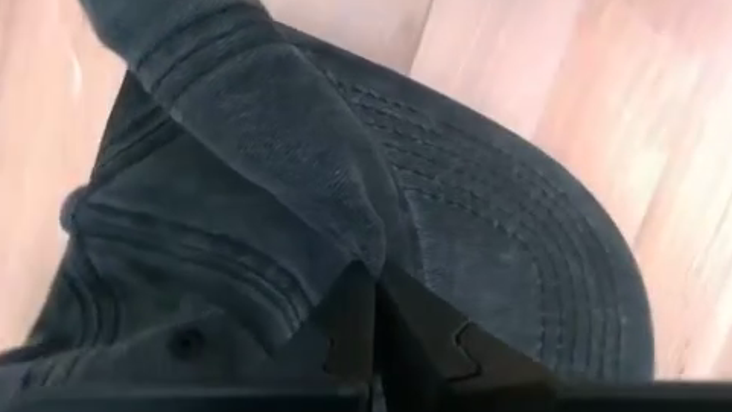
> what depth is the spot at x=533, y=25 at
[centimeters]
approximately 16.8 centimeters
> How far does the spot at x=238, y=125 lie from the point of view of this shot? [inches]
approximately 5.0 inches
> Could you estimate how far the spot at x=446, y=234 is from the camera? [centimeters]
approximately 15.3 centimeters
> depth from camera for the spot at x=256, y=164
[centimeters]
approximately 12.7 centimeters
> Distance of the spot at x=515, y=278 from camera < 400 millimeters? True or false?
true
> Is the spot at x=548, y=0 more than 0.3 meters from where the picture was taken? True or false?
false
